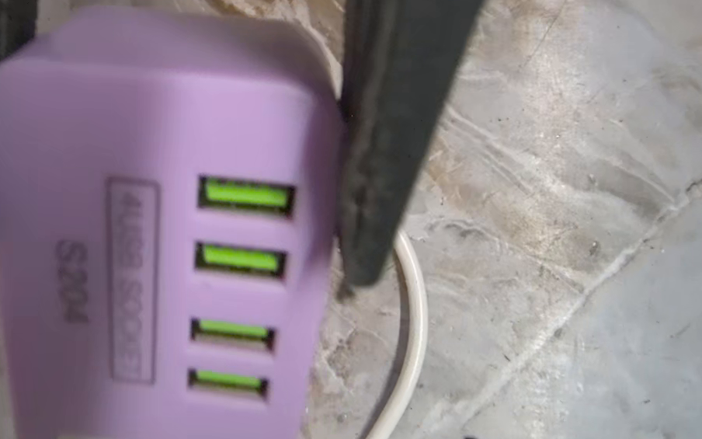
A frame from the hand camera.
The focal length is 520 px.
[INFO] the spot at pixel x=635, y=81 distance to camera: 247 millimeters.
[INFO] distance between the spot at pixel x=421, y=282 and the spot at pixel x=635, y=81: 113 millimeters.
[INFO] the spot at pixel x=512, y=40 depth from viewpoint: 243 millimeters.
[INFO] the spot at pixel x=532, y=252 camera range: 244 millimeters.
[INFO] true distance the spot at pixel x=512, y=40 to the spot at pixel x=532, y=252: 83 millimeters.
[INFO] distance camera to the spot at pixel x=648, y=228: 247 millimeters.
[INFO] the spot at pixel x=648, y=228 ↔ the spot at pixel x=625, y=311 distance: 32 millimeters.
